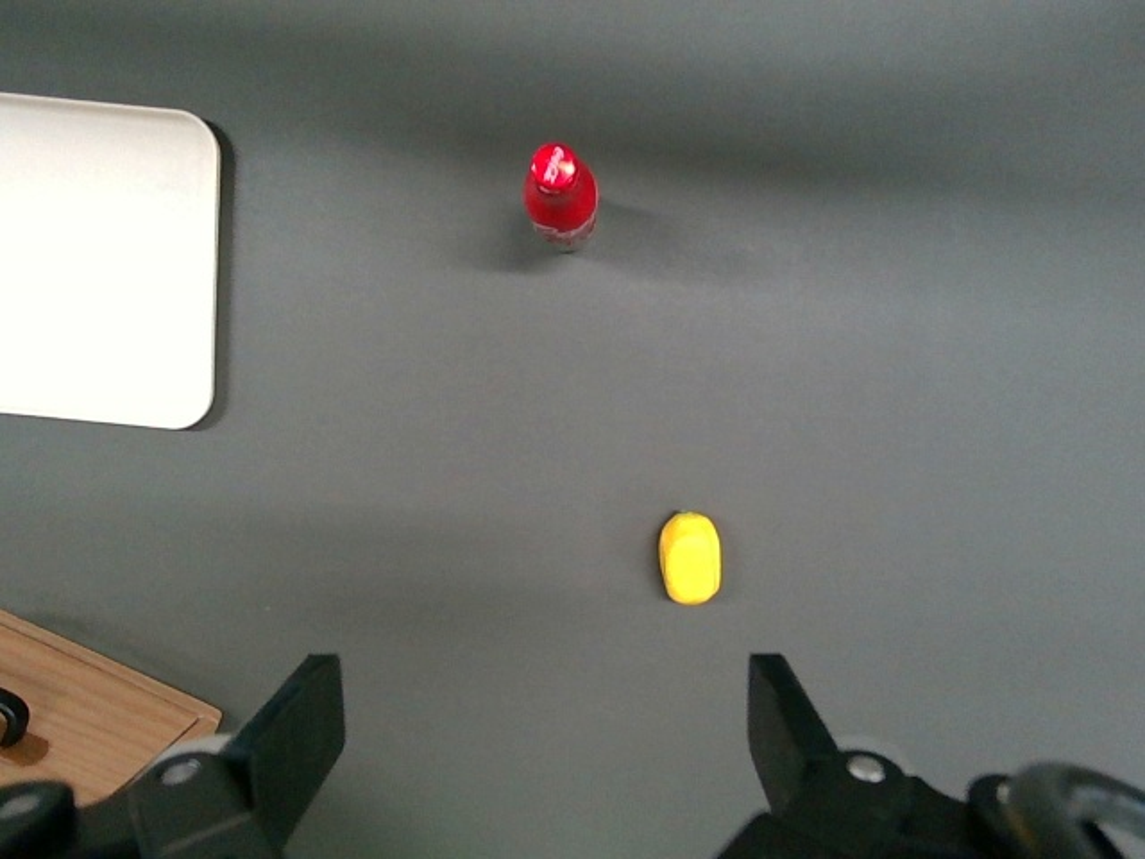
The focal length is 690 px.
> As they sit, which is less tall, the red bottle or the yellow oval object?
yellow oval object
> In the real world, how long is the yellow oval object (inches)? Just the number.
3.0
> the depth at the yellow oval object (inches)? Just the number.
22.4
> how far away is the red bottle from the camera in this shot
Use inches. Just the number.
16.5
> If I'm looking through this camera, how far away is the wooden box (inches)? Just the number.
21.8
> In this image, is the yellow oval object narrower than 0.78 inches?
No.
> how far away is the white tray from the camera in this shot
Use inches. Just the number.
22.7
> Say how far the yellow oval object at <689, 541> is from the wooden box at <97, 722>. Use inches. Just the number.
19.8
